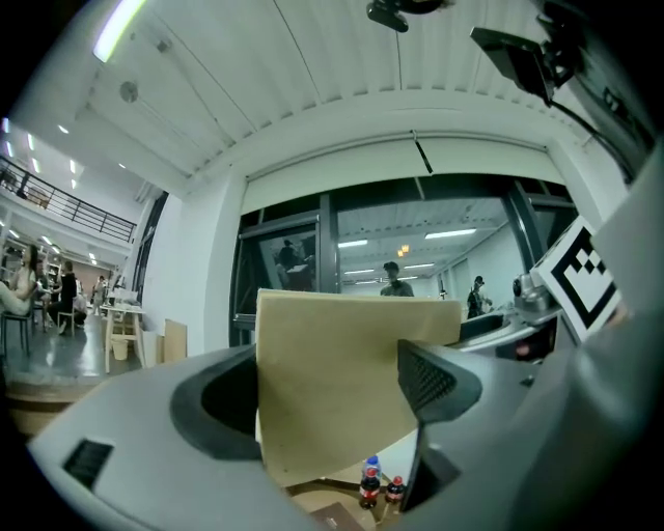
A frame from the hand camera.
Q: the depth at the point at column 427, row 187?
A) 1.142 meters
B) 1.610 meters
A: A)
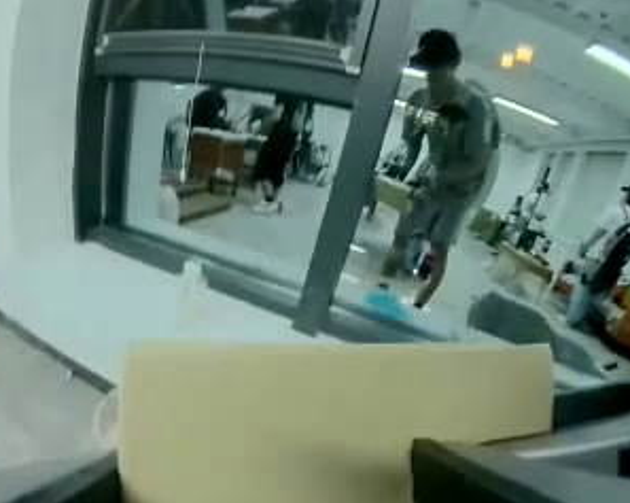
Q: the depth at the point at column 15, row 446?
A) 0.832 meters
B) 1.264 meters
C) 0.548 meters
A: C)
